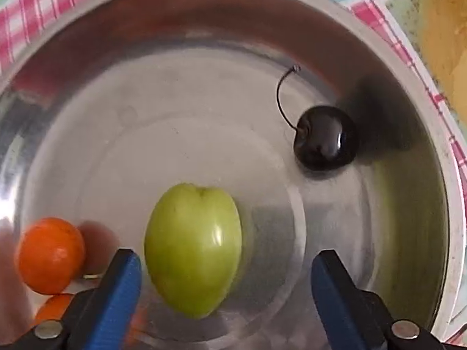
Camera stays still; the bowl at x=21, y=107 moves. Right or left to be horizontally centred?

right

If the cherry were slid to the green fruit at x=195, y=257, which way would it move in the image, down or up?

down

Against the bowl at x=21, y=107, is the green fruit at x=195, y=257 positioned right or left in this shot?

right

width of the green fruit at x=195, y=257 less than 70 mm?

yes

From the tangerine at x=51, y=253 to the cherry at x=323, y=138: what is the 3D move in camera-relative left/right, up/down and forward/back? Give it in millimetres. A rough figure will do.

right by 115 mm, up by 50 mm, back by 4 mm

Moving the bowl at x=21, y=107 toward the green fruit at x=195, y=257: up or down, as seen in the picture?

down

